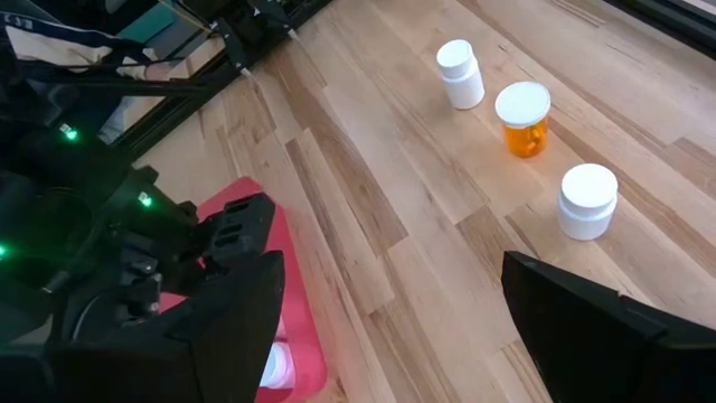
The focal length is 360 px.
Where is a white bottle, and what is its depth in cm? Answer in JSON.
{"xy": [461, 76], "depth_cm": 37.2}
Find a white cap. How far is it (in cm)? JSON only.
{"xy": [523, 102], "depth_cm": 31.6}
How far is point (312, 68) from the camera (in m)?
0.57
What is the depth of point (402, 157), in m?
0.43
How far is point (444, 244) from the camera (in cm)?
36.5
